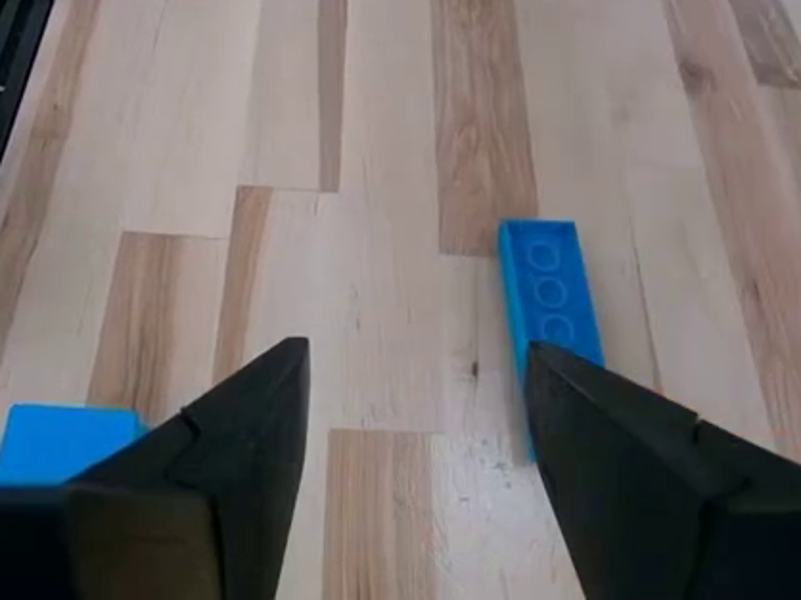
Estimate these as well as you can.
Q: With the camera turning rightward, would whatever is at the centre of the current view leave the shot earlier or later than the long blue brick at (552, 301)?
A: earlier
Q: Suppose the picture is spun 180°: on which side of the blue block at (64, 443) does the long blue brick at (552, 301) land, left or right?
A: left
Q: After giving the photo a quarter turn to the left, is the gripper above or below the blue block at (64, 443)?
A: above
